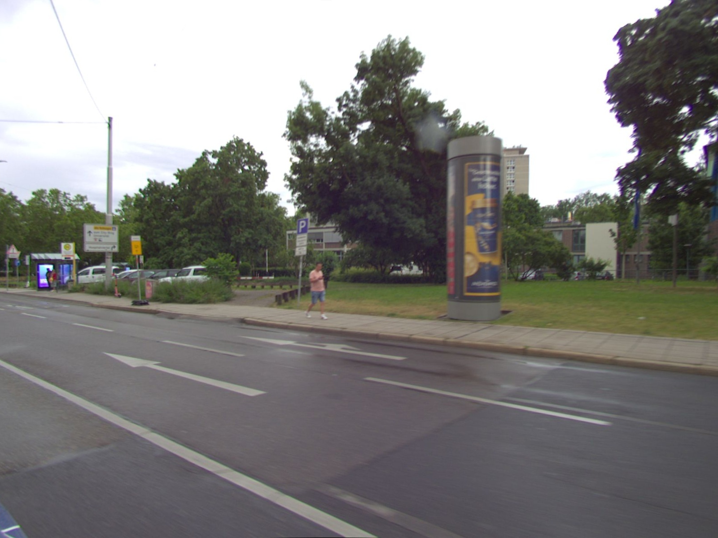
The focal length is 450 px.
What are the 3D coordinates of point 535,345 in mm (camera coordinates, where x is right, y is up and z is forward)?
(3235, -1381, 8493)

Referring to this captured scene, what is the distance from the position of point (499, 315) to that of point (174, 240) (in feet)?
180

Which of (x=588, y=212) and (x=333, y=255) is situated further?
(x=588, y=212)

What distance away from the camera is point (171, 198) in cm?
6208

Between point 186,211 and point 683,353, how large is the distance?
195 feet

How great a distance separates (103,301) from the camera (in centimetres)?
2215

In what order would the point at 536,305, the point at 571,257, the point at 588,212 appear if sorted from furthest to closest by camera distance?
the point at 588,212 → the point at 571,257 → the point at 536,305

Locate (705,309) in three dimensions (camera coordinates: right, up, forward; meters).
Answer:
(8.21, -0.93, 11.25)

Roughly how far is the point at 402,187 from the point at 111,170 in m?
17.9

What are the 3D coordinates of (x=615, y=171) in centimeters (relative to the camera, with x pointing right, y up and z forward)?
(1173, 436, 2137)

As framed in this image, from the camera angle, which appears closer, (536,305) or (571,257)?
(536,305)

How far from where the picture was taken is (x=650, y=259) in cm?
5603

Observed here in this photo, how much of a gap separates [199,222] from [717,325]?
2126 inches

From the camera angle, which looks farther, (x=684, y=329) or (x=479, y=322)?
(x=479, y=322)

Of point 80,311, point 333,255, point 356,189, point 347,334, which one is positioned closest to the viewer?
point 347,334

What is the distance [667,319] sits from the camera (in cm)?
1031

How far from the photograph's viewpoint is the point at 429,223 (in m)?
26.4

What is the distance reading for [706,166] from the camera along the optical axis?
19.7 m

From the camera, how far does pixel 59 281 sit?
3258cm

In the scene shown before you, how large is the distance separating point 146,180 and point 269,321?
176ft

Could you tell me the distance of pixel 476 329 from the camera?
34.4ft

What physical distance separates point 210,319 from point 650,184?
19.1m

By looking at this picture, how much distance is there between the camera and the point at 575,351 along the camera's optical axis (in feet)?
26.4
